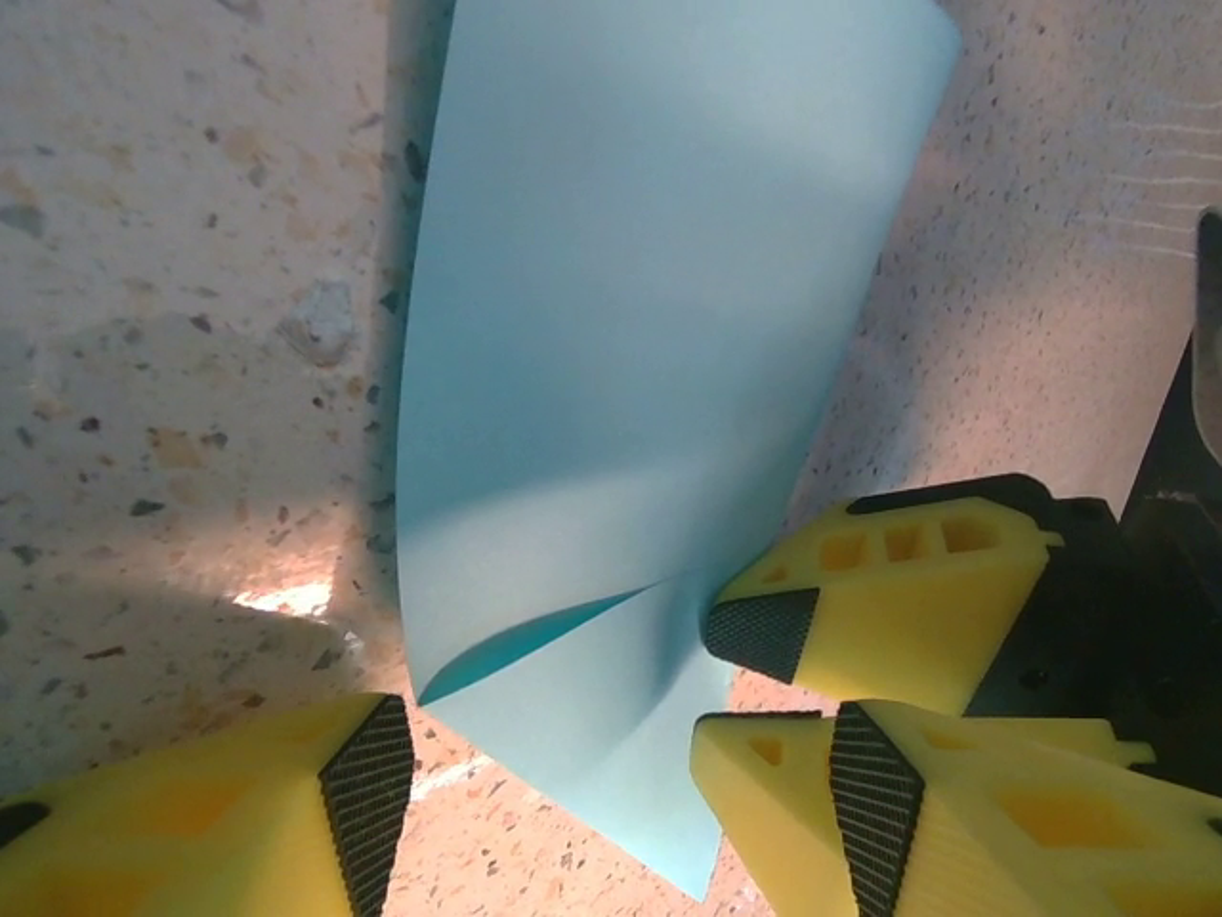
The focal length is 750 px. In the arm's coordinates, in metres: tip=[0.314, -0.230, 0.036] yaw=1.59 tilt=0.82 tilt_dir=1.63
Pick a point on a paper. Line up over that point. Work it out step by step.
Paper: pixel (650, 325)
Where the gripper would land: (494, 639)
Gap right in the picture ≈ 0.033 m
Gap up in the picture ≈ 0.040 m
Picture right, in the arm's axes = (cos(yaw), sin(yaw)) = (cos(1.59), sin(1.59)) = (-0.019, 1.000)
Picture up, in the arm's axes = (-sin(yaw), cos(yaw)) = (-1.000, -0.019)
Move = gap right × picture right + gap up × picture up = 0.033 × (-0.019, 1.000) + 0.040 × (-1.000, -0.019) = (-0.041, 0.032) m
Goal = tip + move = (0.314, -0.230) + (-0.041, 0.032) = (0.273, -0.198) m
Length of the move = √((-0.041)² + 0.032²) = 0.052 m
Lined up before the move (within 0.02 m)? 0.052 ≥ 0.02, so no
